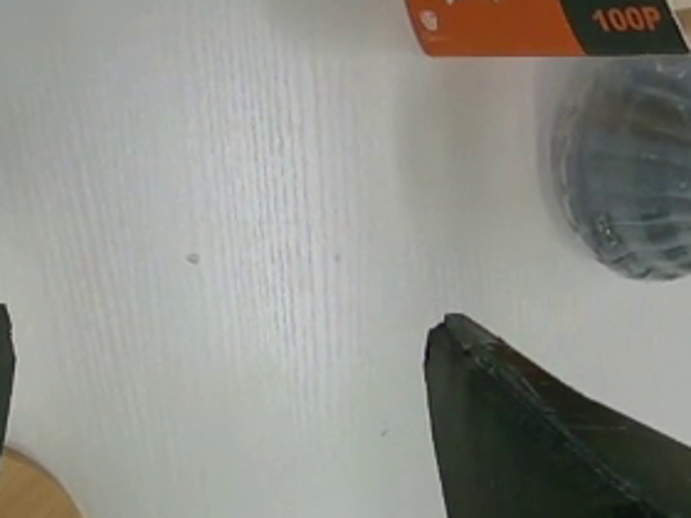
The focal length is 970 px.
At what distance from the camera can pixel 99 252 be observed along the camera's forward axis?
1.111 feet

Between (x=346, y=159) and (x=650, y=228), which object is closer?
(x=346, y=159)

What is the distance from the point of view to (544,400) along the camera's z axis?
10.9 cm

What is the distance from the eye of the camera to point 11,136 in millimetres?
315

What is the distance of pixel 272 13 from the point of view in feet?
1.16

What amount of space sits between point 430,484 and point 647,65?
0.678ft

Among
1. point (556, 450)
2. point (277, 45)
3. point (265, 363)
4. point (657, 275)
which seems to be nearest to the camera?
point (556, 450)

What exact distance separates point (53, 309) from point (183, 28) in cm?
11.1

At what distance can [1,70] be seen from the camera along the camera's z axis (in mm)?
309

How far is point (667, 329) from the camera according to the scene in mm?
492

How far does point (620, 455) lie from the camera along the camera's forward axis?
0.10 m

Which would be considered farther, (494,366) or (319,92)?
(319,92)

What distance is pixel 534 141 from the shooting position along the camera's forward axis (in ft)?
1.41

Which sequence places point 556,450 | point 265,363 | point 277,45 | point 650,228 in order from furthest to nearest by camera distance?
point 650,228
point 265,363
point 277,45
point 556,450

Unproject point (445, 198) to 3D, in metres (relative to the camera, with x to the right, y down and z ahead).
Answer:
(0.040, -0.026, 0.411)

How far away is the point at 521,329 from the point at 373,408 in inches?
3.14

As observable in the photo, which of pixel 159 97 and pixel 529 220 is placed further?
pixel 529 220

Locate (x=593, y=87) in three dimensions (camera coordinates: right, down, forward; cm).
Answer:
(10.7, -7.6, 43.9)

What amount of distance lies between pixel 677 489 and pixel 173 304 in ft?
0.94

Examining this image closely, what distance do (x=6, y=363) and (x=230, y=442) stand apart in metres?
0.24

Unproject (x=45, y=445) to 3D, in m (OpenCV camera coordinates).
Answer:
(-0.109, 0.068, 0.343)

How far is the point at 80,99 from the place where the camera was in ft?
1.06

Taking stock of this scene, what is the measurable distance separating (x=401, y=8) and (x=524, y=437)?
30.0 cm
